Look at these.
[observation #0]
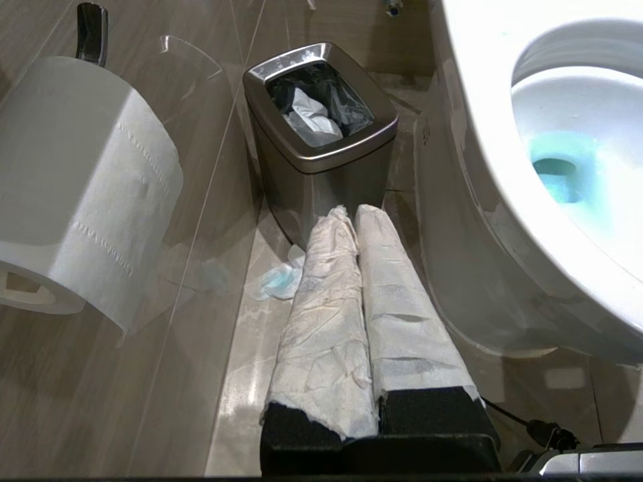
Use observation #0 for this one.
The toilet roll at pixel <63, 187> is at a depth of 18.6 cm.
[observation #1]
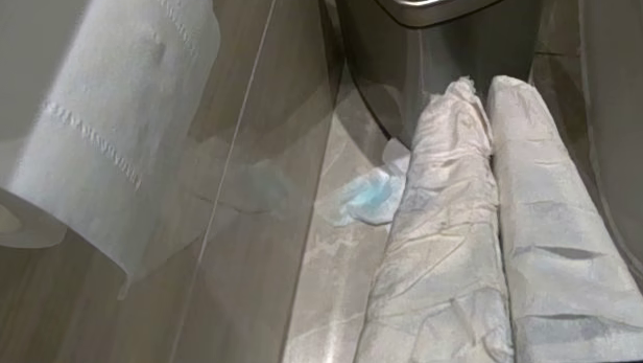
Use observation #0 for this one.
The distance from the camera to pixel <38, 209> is 17.9 cm.
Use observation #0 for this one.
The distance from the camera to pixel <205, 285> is 62.3 cm.
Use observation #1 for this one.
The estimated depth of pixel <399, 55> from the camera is 66.5 cm.
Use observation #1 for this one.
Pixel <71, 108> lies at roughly 20.4 cm from the camera.
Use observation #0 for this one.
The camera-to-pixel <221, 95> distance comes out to 61.6 cm.
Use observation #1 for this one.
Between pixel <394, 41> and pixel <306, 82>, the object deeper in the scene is pixel <306, 82>.
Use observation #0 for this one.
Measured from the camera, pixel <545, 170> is 67.6 cm away.
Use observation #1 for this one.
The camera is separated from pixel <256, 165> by 64.2 cm.
